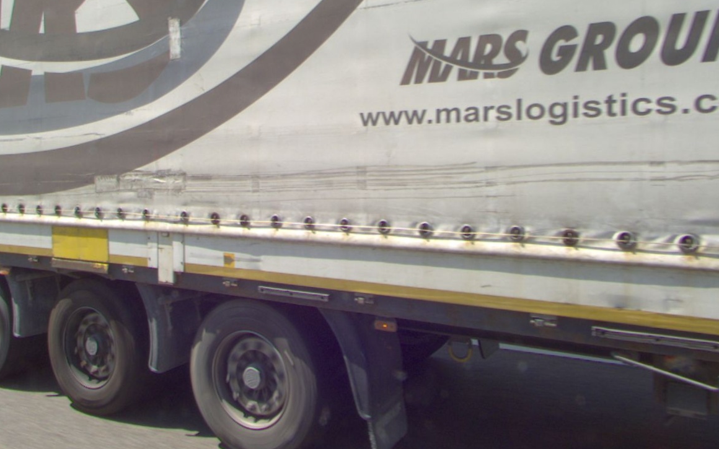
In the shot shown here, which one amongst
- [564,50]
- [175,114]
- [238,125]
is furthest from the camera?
[175,114]

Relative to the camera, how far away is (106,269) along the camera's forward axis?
365 cm

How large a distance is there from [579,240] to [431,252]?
60 centimetres

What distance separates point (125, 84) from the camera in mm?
3509

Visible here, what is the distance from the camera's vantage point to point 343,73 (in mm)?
2859

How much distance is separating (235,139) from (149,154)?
64cm

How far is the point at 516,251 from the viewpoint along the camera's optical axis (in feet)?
8.45

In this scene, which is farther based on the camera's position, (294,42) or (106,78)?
(106,78)

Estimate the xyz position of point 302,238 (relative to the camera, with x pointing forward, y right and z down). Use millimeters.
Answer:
(2997, -286, 67)

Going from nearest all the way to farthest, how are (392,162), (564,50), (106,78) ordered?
1. (564,50)
2. (392,162)
3. (106,78)

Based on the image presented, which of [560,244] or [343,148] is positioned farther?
[343,148]

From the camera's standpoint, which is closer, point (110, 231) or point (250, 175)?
point (250, 175)

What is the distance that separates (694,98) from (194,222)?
236 centimetres

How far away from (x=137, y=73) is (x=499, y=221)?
2.24 metres

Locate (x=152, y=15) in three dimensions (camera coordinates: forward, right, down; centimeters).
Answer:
(338, -121, -117)

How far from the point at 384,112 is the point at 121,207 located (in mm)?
1761

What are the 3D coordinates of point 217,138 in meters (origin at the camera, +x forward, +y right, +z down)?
(3.18, -0.76, -0.44)

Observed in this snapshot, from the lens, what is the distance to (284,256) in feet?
10.1

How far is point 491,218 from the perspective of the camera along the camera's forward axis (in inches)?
103

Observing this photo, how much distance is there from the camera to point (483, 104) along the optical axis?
8.64 ft

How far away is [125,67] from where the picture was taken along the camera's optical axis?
138 inches

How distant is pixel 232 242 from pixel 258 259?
0.58 feet

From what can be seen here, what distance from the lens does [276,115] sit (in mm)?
3041
